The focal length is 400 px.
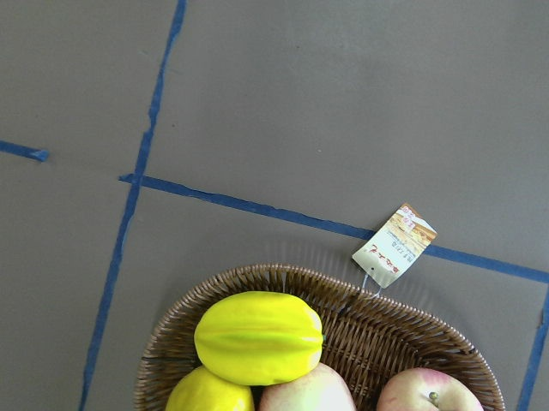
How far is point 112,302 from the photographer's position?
0.377 meters

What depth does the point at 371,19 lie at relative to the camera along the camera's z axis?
370 mm

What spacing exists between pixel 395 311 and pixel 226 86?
25.0 cm

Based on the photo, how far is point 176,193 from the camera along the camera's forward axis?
0.375 meters

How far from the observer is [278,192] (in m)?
0.372

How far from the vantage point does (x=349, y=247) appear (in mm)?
371

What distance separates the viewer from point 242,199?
0.373m

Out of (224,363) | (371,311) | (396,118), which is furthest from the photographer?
(396,118)

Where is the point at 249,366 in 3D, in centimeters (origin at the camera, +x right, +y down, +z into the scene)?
(-2.0, 12.6, 30.6)

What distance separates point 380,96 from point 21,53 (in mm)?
344

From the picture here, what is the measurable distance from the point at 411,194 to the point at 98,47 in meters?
0.327

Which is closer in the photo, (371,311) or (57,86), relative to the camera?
(371,311)

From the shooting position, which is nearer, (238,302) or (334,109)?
(238,302)

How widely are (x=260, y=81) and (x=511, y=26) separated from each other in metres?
0.239

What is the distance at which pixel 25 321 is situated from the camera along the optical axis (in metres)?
0.380

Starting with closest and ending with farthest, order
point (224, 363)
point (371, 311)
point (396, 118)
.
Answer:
point (224, 363) < point (371, 311) < point (396, 118)

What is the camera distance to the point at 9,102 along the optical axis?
0.379m

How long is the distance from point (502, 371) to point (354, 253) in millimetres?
177

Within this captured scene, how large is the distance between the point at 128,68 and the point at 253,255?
0.213m

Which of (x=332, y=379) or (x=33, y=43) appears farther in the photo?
(x=33, y=43)

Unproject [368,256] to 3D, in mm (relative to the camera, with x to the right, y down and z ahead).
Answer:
(85, 48, 362)

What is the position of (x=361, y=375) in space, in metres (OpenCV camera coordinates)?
(0.078, 0.156, 0.361)

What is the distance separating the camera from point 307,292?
34.5cm
